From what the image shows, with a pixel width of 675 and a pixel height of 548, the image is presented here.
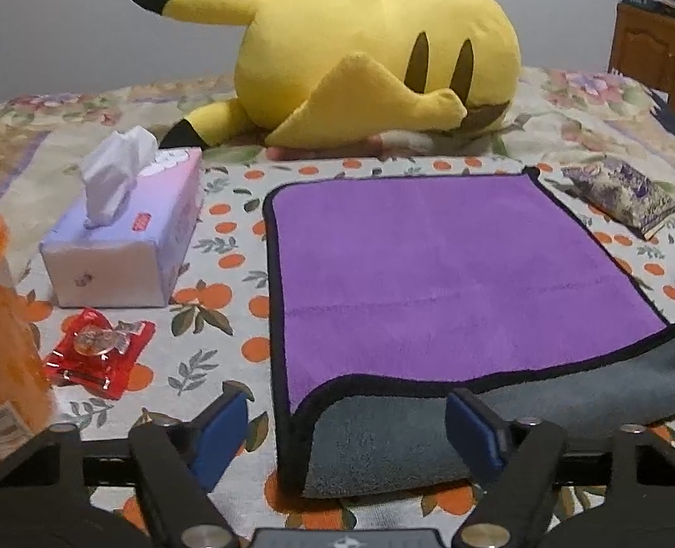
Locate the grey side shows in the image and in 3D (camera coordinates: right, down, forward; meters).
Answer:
(567,402), at (0.125, 0.070, 0.230)

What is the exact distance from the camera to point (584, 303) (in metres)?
0.32

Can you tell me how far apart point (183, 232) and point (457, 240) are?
22.1cm

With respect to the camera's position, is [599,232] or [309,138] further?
[309,138]

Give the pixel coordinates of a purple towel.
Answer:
(440, 282)

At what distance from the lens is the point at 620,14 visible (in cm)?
148.5

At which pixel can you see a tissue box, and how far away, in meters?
(129, 237), 0.285 meters

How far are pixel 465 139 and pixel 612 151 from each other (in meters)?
0.27

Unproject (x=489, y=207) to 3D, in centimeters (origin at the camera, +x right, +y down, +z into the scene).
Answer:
(14.5, -6.4, 43.6)

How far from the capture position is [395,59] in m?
0.55

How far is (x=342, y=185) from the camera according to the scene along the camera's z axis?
0.46 m

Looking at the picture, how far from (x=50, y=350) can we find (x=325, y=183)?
296mm

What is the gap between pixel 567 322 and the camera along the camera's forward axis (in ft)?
1.01

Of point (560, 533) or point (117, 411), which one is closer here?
point (560, 533)

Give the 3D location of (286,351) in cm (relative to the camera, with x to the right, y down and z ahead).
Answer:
(-3.0, 4.6, 28.1)

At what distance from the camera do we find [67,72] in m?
1.40

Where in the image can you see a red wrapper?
(103,352)

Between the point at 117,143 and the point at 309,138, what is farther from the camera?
the point at 309,138

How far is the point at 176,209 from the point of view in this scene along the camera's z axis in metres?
0.33

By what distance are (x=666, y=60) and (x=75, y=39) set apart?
2128mm

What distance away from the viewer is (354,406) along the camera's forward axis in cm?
20.8

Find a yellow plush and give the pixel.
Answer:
(377, 60)
